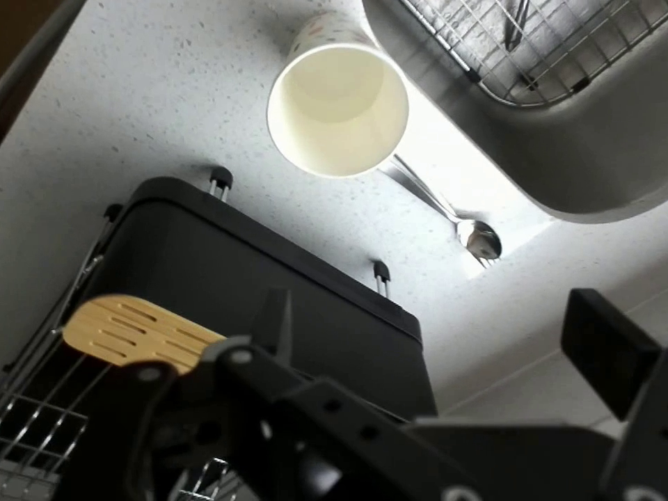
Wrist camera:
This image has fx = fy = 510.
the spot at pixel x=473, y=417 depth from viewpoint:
70 centimetres
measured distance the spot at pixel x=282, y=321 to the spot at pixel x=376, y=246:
40 centimetres
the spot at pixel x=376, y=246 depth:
53 centimetres
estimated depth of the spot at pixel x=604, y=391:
14 centimetres
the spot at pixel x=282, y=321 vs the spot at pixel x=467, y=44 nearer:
The spot at pixel x=282, y=321
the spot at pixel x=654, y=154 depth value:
55 centimetres
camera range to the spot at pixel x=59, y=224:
49 centimetres
